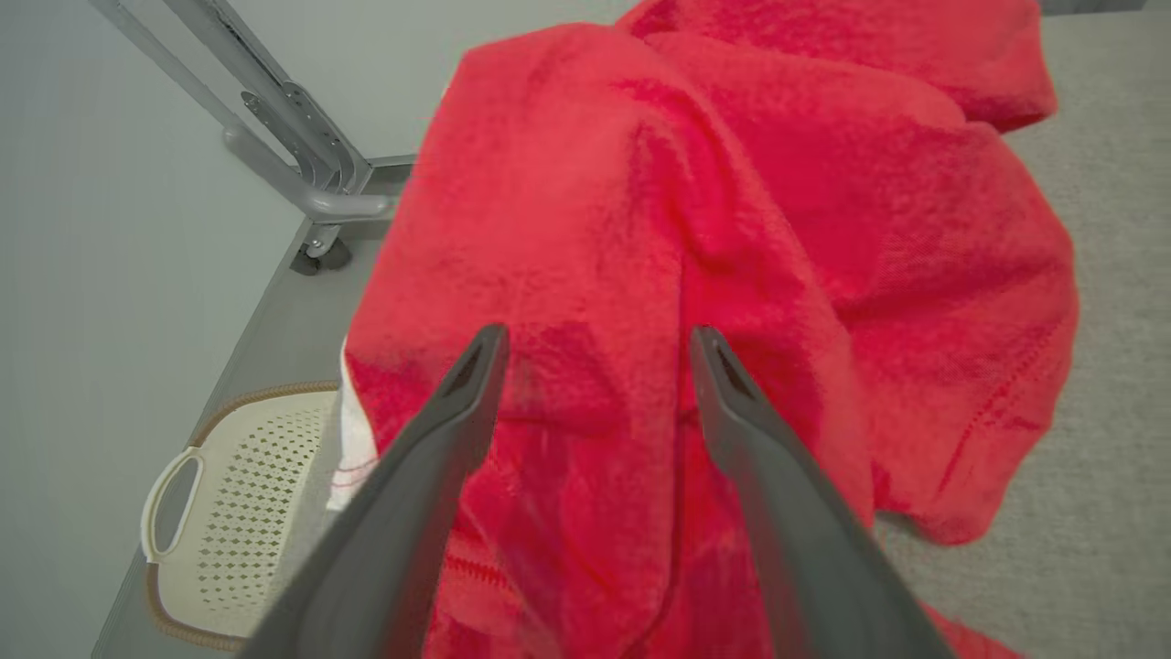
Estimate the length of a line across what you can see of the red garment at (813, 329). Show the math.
True span ≈ 21.4 cm
Edge pixels: (350, 329), (1075, 329)
Span in the image = 1075 - 350 = 725 px
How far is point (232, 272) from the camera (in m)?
0.611
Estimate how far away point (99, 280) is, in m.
0.475
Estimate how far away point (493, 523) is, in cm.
11.0
